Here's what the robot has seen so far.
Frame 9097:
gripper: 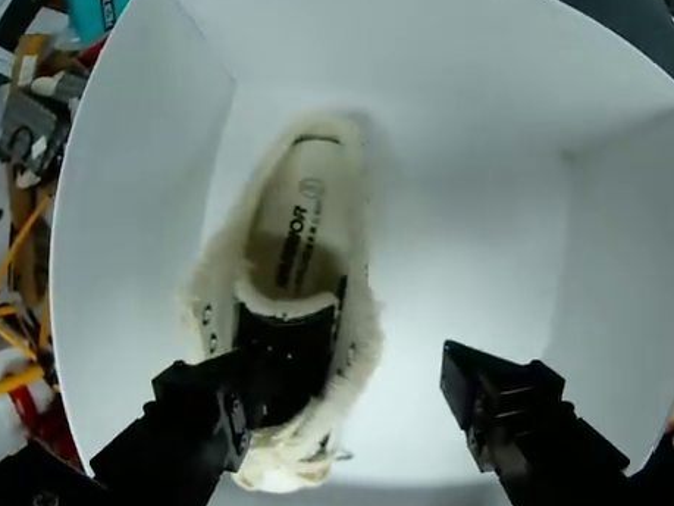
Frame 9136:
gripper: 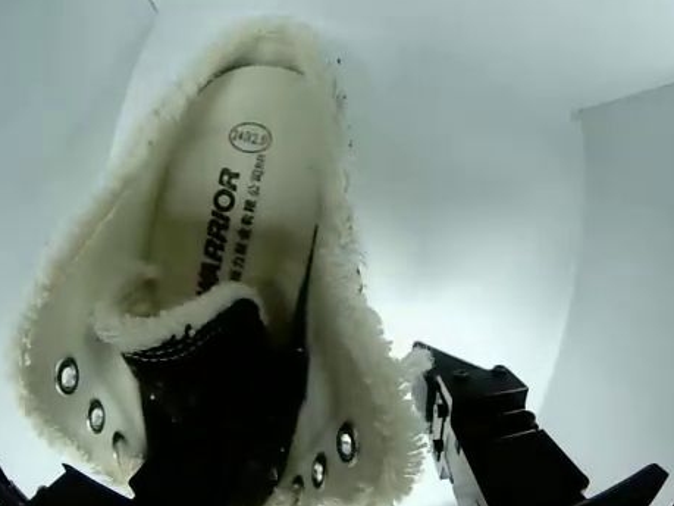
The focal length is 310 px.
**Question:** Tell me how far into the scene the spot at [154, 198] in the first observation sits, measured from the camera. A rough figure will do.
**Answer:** 15 cm

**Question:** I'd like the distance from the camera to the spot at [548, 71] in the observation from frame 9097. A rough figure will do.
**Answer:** 12 cm

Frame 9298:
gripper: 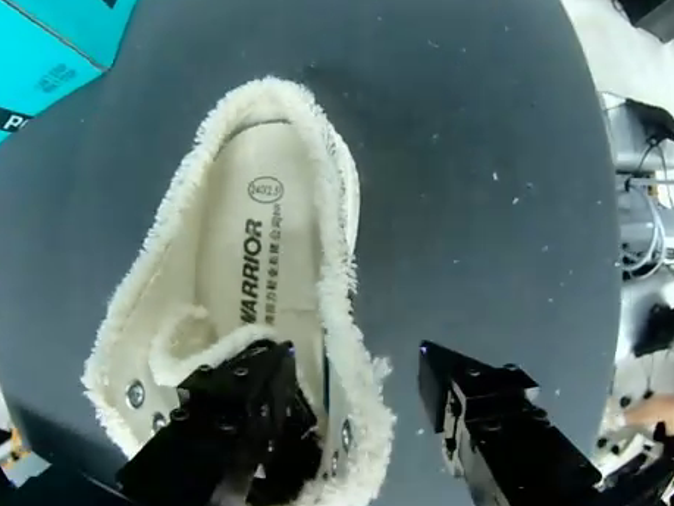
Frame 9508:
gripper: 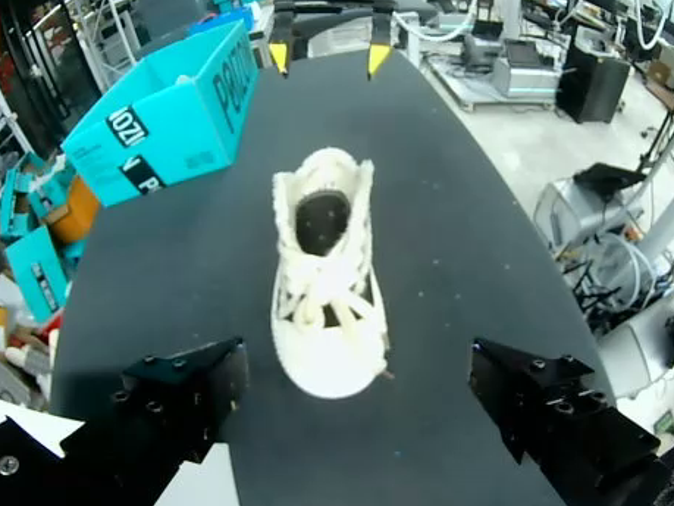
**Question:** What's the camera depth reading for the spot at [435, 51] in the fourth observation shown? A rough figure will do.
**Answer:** 224 cm

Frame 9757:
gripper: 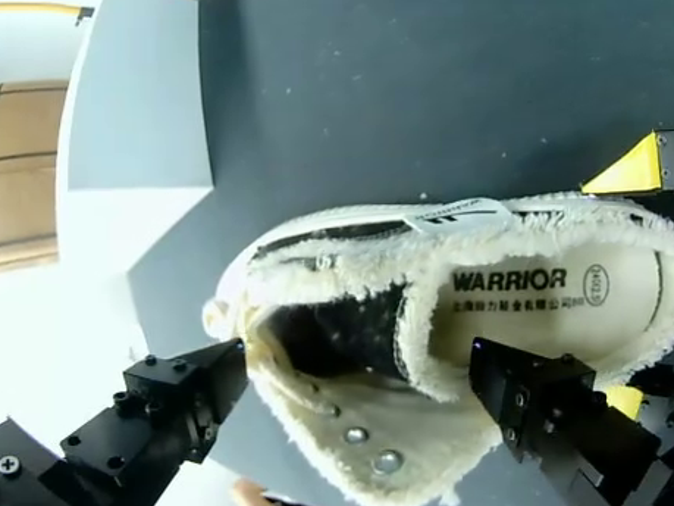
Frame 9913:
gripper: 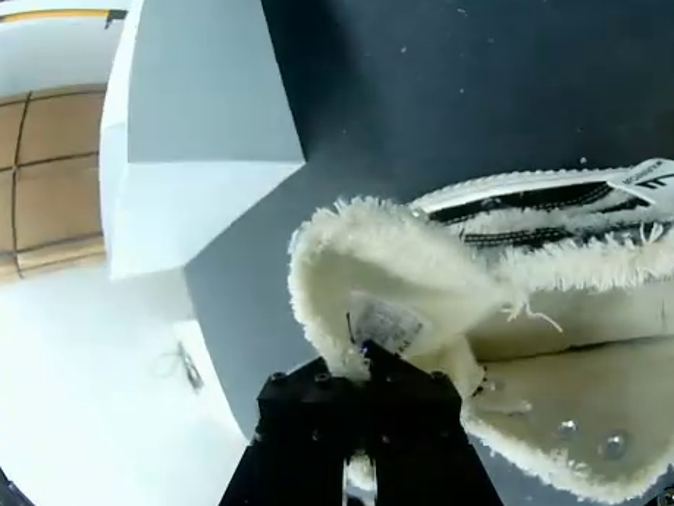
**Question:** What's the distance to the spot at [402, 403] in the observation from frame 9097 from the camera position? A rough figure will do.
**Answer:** 22 cm

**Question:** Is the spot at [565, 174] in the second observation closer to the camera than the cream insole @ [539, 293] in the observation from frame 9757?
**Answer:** No

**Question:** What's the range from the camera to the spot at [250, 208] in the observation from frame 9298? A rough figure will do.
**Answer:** 12 cm

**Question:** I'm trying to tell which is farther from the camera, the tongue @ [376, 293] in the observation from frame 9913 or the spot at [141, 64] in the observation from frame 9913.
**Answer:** The spot at [141, 64] in the observation from frame 9913

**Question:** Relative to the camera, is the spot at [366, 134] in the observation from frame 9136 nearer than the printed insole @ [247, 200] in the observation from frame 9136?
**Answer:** No

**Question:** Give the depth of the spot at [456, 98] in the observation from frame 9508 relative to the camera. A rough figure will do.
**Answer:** 176 cm

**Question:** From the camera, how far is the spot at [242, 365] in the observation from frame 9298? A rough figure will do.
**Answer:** 9 cm

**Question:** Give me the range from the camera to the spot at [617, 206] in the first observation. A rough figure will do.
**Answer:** 15 cm

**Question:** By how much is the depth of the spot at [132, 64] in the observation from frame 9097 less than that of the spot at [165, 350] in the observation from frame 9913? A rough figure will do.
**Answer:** 104 cm

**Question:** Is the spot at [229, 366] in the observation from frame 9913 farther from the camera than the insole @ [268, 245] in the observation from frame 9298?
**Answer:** Yes

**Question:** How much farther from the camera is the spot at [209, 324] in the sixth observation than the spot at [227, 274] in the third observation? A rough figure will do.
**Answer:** 36 cm

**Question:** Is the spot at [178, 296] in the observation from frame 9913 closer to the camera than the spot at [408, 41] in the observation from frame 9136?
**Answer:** No

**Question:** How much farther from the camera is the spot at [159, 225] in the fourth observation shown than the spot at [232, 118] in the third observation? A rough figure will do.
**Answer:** 29 cm

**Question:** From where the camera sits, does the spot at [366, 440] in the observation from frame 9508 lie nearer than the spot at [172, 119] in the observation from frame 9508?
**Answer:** Yes

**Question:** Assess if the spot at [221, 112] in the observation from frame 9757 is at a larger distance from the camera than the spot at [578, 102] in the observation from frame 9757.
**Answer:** Yes

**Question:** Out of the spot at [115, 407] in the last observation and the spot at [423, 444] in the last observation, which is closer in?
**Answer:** The spot at [423, 444] in the last observation

